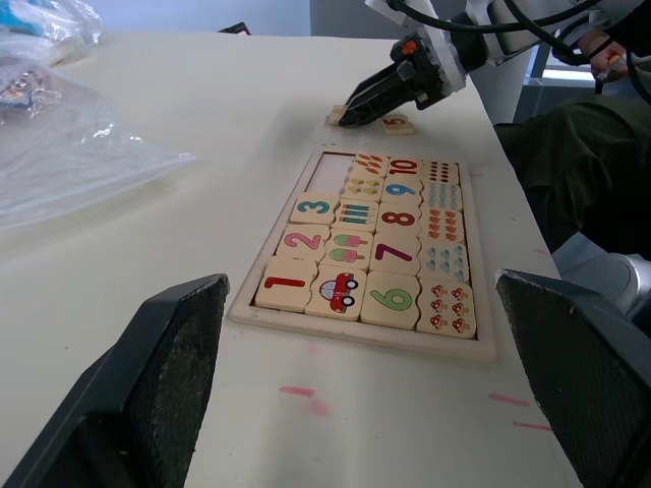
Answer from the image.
Question: How far off is the point at (327,268) from whoever took this picture, in inches?
Answer: 8.8 in

Question: How far off is the point at (389,357) from whoever took this picture, in inches?
Answer: 7.2 in

Question: How far off is the point at (280,406) from whoever took this picture, in inches?
Answer: 6.4 in

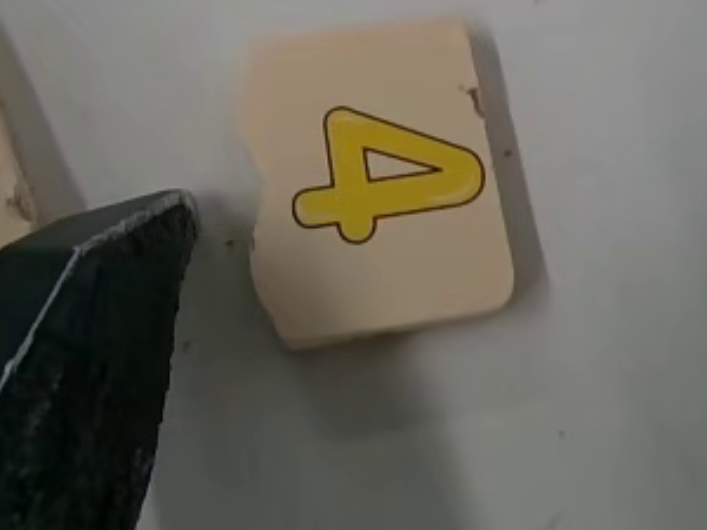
Question: How far off is the point at (333,371) from whoever took this picture, in inches?
Answer: 3.9 in

Question: How far off is the point at (701,118) from whoever took this picture, in inches?
Answer: 4.1 in

Question: How far off is the point at (628,512) from whoever took this picture, in inches?
Answer: 3.8 in

